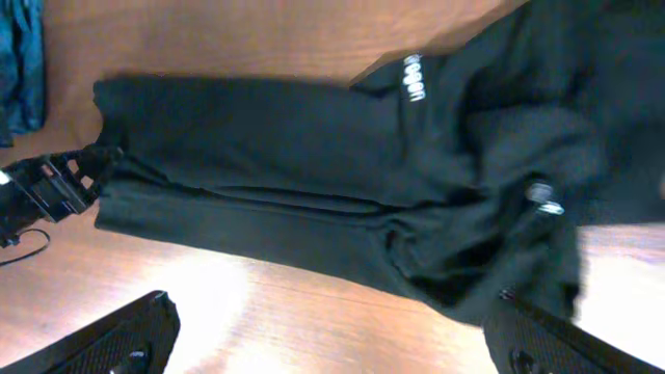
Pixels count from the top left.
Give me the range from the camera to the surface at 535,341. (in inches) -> 2.9 inches
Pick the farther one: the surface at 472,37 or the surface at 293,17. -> the surface at 293,17
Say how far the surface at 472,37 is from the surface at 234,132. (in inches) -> 10.0 inches
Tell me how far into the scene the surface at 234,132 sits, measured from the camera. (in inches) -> 14.8 inches
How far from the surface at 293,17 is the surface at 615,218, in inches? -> 13.4 inches
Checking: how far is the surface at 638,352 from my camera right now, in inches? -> 10.4 inches
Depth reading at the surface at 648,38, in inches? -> 9.5 inches
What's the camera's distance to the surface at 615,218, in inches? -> 9.9 inches
